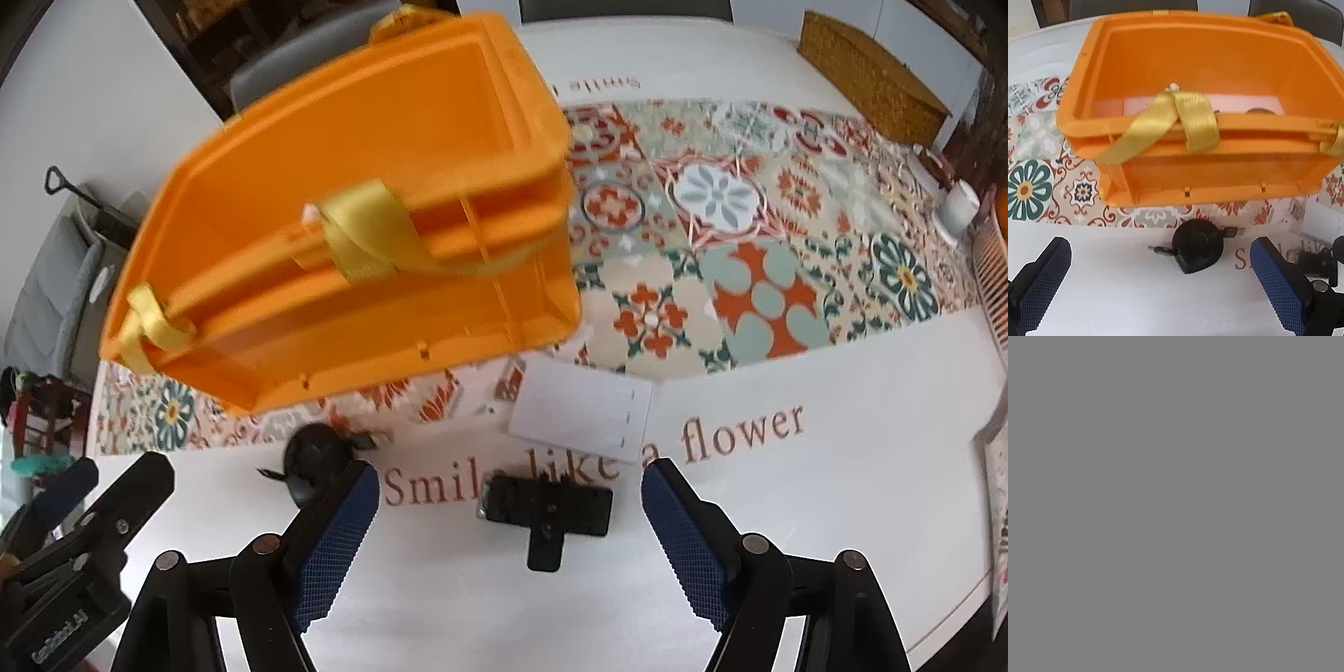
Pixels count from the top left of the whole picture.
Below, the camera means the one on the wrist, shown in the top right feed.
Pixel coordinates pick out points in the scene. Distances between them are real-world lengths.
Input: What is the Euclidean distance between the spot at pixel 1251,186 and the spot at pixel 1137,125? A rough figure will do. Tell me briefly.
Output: Estimated: 18 cm.
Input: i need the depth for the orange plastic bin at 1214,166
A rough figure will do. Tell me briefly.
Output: The orange plastic bin at 1214,166 sits about 21 cm away.
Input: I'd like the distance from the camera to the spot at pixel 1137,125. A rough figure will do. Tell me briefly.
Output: Maybe 13 cm.
